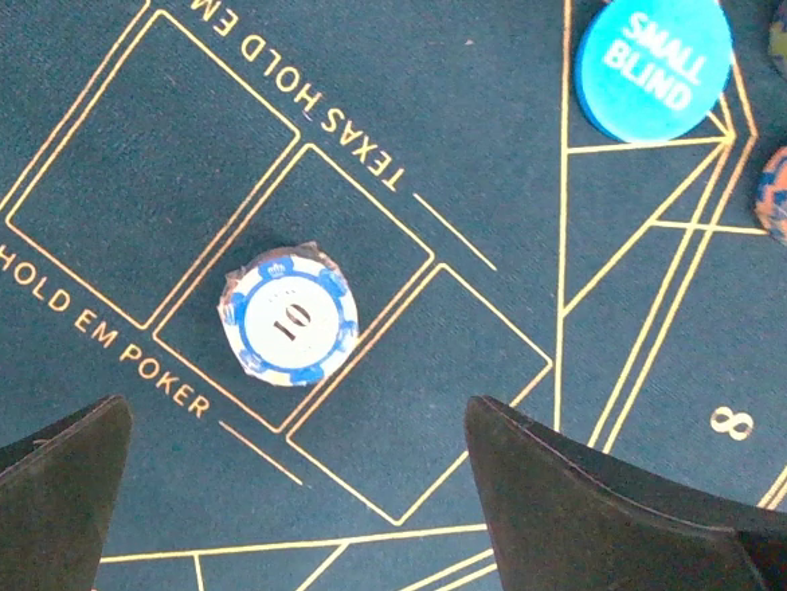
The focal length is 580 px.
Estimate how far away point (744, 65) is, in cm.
19.5
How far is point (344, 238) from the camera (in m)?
0.204
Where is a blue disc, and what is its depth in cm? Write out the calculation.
Pixel: (656, 47)
Endpoints: (576, 71), (729, 71)
Apparent size = 729 - 576 = 153 px
True size ≈ 5.1 cm
Distance from the camera = focal length × true size / apparent size = 580 × 5.1 / 153 = 19.3 cm
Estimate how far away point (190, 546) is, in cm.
23.1
